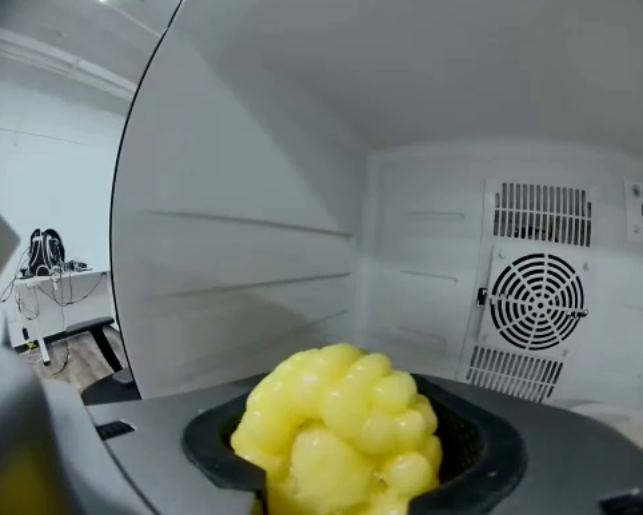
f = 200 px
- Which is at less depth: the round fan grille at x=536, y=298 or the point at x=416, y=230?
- The round fan grille at x=536, y=298
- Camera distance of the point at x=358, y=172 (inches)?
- 7.6 in
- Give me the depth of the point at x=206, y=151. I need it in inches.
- 3.9 in
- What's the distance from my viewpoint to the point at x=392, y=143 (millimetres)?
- 173 mm
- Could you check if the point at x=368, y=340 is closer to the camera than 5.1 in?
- No
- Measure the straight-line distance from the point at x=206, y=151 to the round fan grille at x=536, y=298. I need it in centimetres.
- 23.8 cm
